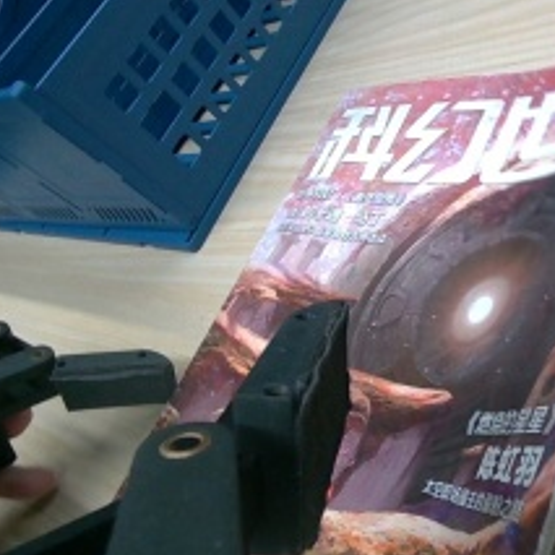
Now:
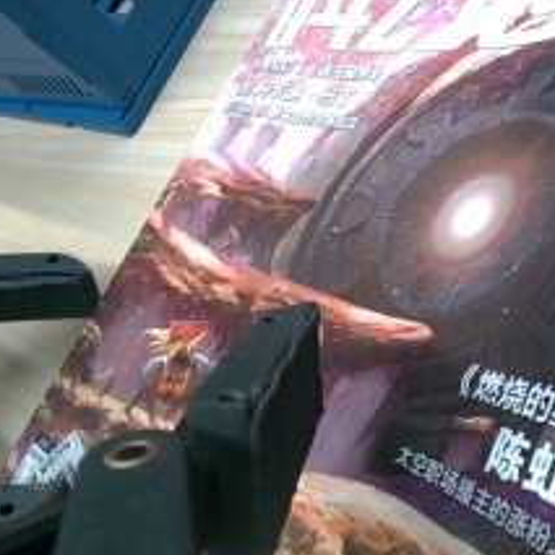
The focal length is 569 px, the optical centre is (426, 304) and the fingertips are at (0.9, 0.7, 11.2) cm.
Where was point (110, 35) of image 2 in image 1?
[184, 174]
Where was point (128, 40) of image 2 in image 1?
[197, 177]
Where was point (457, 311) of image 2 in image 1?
[469, 377]
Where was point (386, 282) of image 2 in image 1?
[419, 363]
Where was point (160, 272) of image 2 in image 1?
[228, 362]
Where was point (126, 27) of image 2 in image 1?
[196, 167]
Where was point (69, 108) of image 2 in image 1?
[142, 231]
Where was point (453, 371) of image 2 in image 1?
[464, 419]
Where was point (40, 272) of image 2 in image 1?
[133, 365]
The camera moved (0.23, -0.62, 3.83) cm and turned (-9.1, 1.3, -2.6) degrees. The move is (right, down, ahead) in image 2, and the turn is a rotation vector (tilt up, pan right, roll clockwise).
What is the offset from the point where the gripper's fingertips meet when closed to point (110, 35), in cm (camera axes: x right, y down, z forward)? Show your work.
Match in image 1: (184, 174)
Lens distortion: small
Without the rotation = (184, 174) rotated by (9.1, -1.3, 2.6) degrees = (164, 60)
Shift in x = 164 - 110 = 54 px
Pixels from centre = 164 - 426 = -262 px
Depth = (focal length * move right - pixels from centre * move ahead) / shift = (569 * 0.23 - (-262) * 3.83) / 54 = (130.87 - (-1003.46)) / 54 = 1134.33 / 54 = 21.0 cm
Right of the camera ~ -11.8 cm
Down from the camera ~ -10.0 cm
Offset = (right, down, depth) - fingertips = (-11.8, -10.0, 21.0) - (0.9, 0.7, 11.2) = (-12.7, -10.7, 9.8) cm
Between the fingers? no
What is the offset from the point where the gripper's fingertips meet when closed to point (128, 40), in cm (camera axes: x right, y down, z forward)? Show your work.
Match in image 1: (197, 177)
Lens distortion: small
Without the rotation = (197, 177) rotated by (9.1, -1.3, 2.6) degrees = (178, 65)
Shift in x = 178 - 128 = 50 px
Pixels from centre = 178 - 426 = -248 px
Depth = (focal length * move right - pixels from centre * move ahead) / shift = (569 * 0.23 - (-248) * 3.83) / 50 = (130.87 - (-949.84)) / 50 = 1080.71 / 50 = 21.6 cm
Right of the camera = (x - centre x) * depth / focal length = (128 - 426) * 21.6 / 569 = -11.3 cm
Down from the camera = (y - centre y) * depth / focal length = (40 - 304) * 21.6 / 569 = -10.0 cm
Offset = (right, down, depth) - fingertips = (-11.3, -10.0, 21.6) - (0.9, 0.7, 11.2) = (-12.2, -10.7, 10.4) cm
Between the fingers? no
